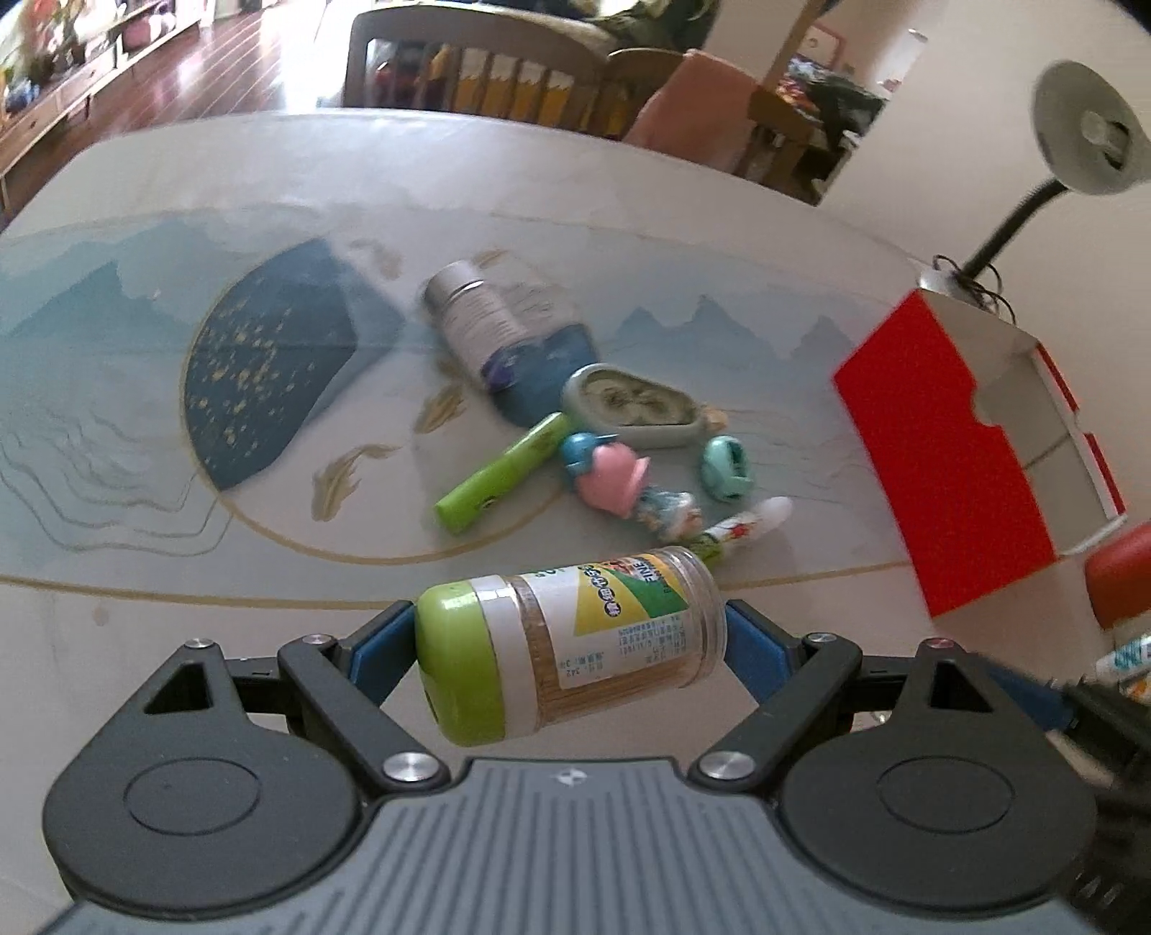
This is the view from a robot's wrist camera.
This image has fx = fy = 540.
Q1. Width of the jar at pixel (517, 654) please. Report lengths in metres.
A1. 0.036 m

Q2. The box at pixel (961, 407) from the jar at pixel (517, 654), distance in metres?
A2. 0.317 m

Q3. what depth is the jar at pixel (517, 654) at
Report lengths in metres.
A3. 0.114 m

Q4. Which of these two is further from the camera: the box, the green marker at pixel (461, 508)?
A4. The box

